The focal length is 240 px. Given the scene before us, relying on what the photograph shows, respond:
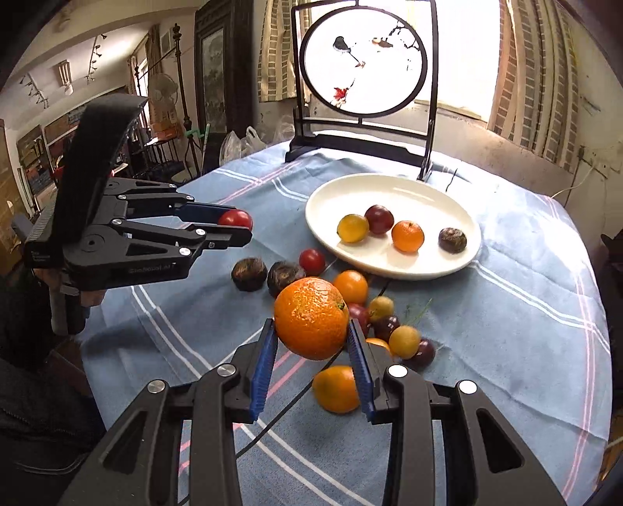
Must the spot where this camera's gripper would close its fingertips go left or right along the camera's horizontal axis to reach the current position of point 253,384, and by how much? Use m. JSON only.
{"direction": "left", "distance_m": 0.021}

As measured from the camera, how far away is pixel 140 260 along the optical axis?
0.346 ft

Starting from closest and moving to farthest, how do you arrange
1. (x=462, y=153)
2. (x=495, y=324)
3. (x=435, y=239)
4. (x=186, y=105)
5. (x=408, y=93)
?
(x=495, y=324)
(x=435, y=239)
(x=408, y=93)
(x=462, y=153)
(x=186, y=105)

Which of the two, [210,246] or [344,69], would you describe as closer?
[210,246]

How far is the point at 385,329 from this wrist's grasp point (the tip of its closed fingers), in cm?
9.5

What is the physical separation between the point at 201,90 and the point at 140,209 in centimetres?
200.0

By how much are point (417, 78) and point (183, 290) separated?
0.576 meters

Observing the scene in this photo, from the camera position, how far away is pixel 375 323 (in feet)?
0.690

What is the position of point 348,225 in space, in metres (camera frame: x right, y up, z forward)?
(0.043, 0.049, 0.290)

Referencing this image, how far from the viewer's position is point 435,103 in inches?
14.21

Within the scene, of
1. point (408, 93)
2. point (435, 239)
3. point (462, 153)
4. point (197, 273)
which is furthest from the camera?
point (462, 153)

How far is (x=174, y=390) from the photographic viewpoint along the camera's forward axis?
2.56 inches

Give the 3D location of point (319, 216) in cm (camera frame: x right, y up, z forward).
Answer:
(1.0, 6.9, 33.8)

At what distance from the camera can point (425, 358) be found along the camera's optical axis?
0.573ft

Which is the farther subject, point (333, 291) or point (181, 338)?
point (181, 338)

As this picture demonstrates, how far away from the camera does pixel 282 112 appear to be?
1335 millimetres

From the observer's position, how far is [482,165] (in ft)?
2.827

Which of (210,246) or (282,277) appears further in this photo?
(282,277)

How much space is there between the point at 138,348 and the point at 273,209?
294mm

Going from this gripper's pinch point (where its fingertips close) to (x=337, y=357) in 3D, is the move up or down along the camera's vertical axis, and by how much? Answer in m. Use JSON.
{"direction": "down", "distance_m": 0.046}

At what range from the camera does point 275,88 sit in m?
1.037

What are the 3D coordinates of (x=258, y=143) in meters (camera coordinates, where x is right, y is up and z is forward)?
(-0.326, 0.729, 1.275)

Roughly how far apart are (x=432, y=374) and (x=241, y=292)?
214mm

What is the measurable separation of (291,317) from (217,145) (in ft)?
6.137

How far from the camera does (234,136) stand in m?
1.223

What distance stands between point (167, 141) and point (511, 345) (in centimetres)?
324.1

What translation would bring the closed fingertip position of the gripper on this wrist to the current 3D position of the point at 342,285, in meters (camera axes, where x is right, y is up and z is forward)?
(0.028, 0.017, 0.100)
